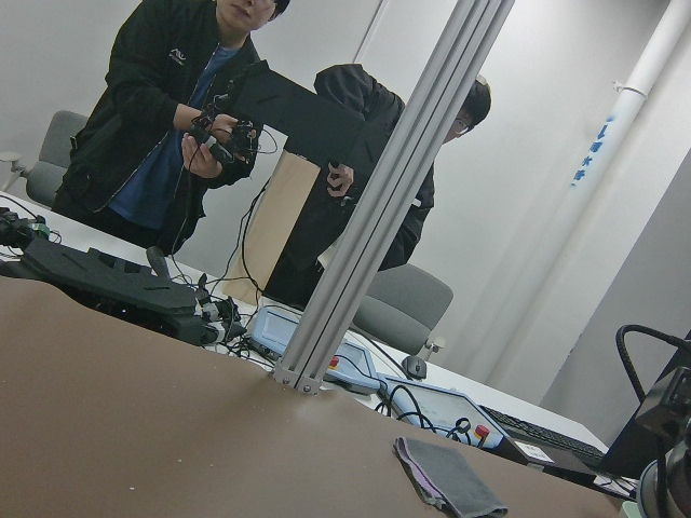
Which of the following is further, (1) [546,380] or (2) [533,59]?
(2) [533,59]

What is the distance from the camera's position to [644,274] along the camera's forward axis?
7.785 feet

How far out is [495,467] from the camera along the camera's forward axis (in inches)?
30.51

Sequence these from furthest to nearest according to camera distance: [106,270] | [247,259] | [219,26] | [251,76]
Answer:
[219,26], [247,259], [251,76], [106,270]

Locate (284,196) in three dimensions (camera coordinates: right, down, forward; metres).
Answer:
(-0.154, -0.163, 1.255)

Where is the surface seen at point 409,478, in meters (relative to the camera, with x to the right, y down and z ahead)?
(0.079, 0.268, 0.621)

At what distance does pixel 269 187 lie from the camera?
1.25 m

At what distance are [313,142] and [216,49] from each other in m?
0.50

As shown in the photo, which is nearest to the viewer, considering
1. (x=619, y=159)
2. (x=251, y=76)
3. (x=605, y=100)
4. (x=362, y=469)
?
(x=362, y=469)

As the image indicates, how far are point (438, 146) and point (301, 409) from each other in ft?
1.28

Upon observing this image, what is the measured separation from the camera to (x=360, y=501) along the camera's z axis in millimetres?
532

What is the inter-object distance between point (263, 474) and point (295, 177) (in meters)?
0.86

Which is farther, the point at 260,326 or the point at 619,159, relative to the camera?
the point at 619,159

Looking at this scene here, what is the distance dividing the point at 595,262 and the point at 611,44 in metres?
1.28

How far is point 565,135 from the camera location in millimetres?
2858

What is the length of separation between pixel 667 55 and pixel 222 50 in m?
2.25

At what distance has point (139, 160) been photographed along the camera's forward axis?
1.44 meters

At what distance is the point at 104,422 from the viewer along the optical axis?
46.5 centimetres

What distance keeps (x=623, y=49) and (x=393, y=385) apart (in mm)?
2645

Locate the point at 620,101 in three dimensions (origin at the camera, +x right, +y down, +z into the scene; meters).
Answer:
(1.391, -0.812, 2.541)

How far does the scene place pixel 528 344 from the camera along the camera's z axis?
2639 mm

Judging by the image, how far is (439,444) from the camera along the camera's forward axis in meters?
0.76
